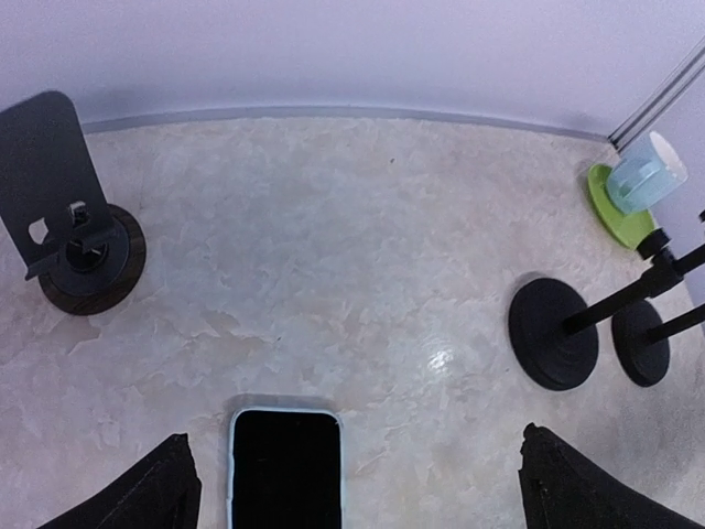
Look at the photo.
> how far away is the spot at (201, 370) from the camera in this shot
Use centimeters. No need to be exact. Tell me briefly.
About 25 centimetres from the camera.
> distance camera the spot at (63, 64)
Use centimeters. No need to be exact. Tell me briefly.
Close to 25 centimetres.
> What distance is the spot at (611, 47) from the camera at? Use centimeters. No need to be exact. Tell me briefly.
Roughly 39 centimetres from the viewpoint.
